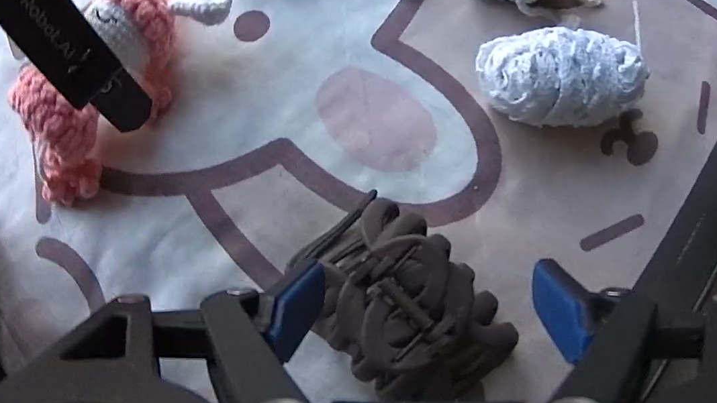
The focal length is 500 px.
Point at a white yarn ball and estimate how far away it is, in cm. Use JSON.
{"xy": [558, 75], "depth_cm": 21.4}
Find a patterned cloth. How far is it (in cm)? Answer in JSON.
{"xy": [334, 87], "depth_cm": 24.1}
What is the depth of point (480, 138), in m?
0.24
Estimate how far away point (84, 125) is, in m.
0.18
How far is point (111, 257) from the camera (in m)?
0.20
